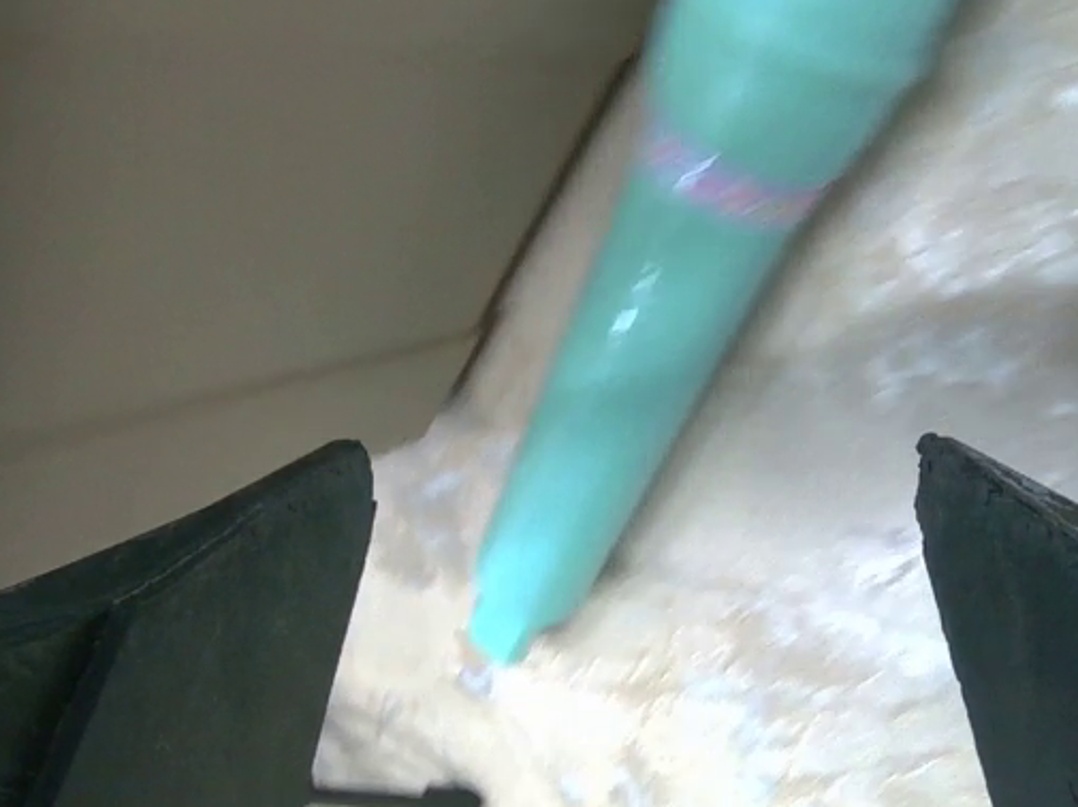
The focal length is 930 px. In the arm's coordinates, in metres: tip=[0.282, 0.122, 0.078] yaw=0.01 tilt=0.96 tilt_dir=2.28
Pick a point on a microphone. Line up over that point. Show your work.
Microphone: at (728, 231)
Going straight down, the gripper lands at: (849, 441)
Gap right in the picture ≈ -0.007 m
Gap up in the picture ≈ 0.044 m
Picture right, in the arm's axes = (cos(yaw), sin(yaw)) = (cos(0.01), sin(0.01)) = (1.000, 0.010)
Picture up, in the arm's axes = (-sin(yaw), cos(yaw)) = (-0.010, 1.000)
Move = gap right * picture right + gap up * picture up = -0.007 * (1.000, 0.010) + 0.044 * (-0.010, 1.000) = (-0.007, 0.044) m
New position = tip + move = (0.282, 0.122) + (-0.007, 0.044) = (0.275, 0.166) m
Length of the move = sqrt((-0.007)^2 + 0.044^2) = 0.045 m
Lined up to begin with (within 0.02 m)? 0.045 >= 0.02, so no
